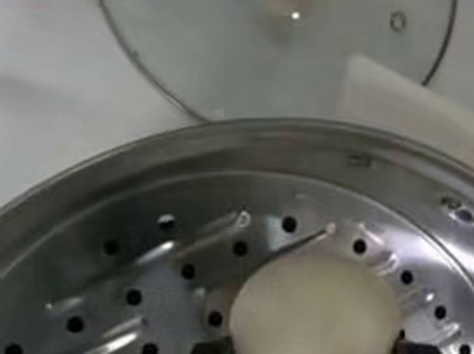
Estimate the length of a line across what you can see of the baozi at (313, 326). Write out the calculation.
True size ~ 6.5 cm
Endpoints: (230, 326), (398, 326)
Size in the image = 398 - 230 = 168 px
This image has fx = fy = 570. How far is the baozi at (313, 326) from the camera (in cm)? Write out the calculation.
Depth = focal length * true size / size in the image = 570 * 6.5 / 168 = 22.1 cm
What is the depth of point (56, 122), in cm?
36.9
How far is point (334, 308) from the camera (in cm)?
21.6
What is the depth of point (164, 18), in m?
0.39
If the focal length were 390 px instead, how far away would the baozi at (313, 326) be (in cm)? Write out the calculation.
Depth = focal length * true size / size in the image = 390 * 6.5 / 168 = 15.1 cm
